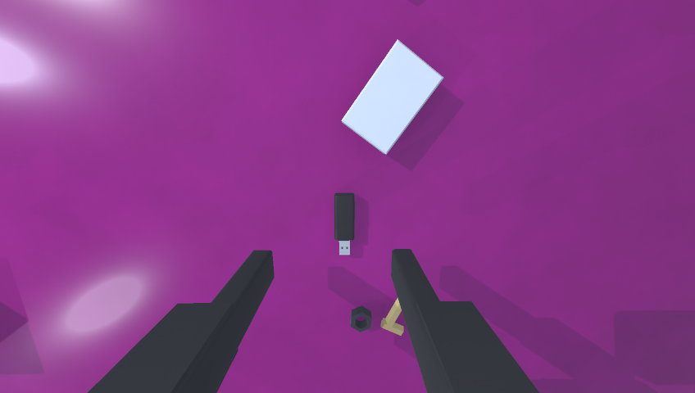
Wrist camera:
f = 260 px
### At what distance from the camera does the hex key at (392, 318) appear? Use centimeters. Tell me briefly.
Looking through the camera, the hex key at (392, 318) is about 20.4 centimetres away.

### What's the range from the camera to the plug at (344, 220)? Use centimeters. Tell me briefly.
The plug at (344, 220) is at a depth of 18.4 centimetres.

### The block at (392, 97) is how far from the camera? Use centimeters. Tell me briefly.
The block at (392, 97) lies at roughly 15.9 centimetres from the camera.

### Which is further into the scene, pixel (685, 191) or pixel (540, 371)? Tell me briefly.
Comparing pixel (540, 371) and pixel (685, 191), the more distant object is pixel (540, 371).

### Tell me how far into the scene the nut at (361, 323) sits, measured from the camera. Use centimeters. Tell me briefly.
The depth of the nut at (361, 323) is 21.0 centimetres.

